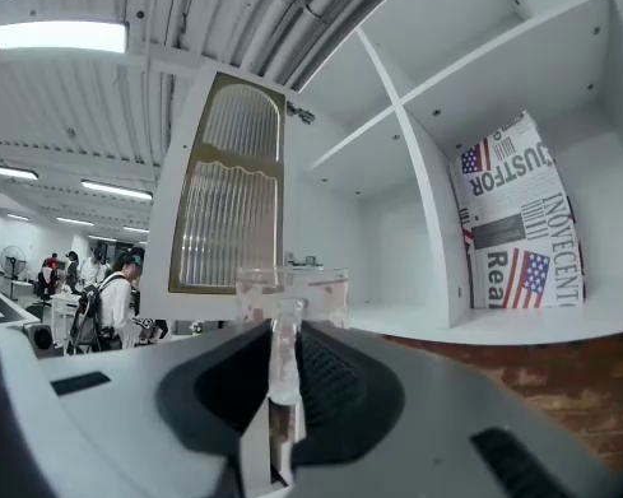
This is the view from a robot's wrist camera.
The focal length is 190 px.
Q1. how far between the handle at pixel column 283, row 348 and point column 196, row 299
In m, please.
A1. 0.245 m

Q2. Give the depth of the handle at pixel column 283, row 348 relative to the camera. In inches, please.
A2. 4.7 in

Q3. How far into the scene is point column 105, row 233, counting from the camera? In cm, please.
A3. 268.2 cm

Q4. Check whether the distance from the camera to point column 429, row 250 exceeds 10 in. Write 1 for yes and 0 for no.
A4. 1

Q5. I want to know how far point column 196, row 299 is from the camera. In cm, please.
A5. 29.0 cm

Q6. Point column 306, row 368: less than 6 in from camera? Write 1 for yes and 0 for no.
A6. 1

